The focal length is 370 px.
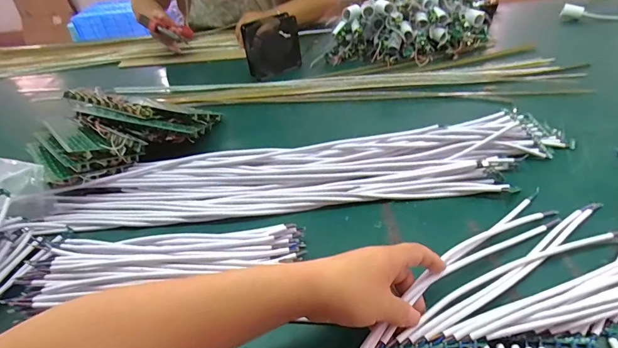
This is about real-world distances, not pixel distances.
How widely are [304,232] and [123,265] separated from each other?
0.698ft

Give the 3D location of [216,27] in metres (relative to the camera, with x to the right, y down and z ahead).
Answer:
(-0.286, -0.455, 1.147)

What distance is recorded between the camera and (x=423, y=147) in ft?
1.790

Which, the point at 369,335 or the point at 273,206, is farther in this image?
the point at 273,206

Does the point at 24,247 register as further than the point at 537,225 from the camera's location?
Yes

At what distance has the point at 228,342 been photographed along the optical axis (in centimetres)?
29.6

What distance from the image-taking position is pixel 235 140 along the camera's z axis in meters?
0.708

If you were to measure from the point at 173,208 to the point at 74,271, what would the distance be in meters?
0.145

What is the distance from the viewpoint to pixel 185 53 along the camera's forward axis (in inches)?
42.98

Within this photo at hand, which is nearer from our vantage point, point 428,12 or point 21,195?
point 21,195

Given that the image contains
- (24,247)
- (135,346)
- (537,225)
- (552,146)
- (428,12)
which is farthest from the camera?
(428,12)

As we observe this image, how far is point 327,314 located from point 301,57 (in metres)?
0.747

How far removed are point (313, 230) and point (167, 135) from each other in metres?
0.330

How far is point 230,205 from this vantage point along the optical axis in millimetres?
527

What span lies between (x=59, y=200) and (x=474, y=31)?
2.931 feet

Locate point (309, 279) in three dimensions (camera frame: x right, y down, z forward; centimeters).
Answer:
(0.0, 8.3, 29.0)

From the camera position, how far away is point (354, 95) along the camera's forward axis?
0.751 metres

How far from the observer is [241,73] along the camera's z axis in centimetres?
110.7

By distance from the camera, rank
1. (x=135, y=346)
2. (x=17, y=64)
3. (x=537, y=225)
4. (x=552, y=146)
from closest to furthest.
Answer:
(x=135, y=346)
(x=537, y=225)
(x=552, y=146)
(x=17, y=64)

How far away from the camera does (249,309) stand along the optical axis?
0.288m

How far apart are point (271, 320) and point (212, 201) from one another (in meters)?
0.271

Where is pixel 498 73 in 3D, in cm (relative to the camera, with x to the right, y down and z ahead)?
(39.0, -20.8, 75.9)

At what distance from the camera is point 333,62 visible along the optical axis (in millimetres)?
899
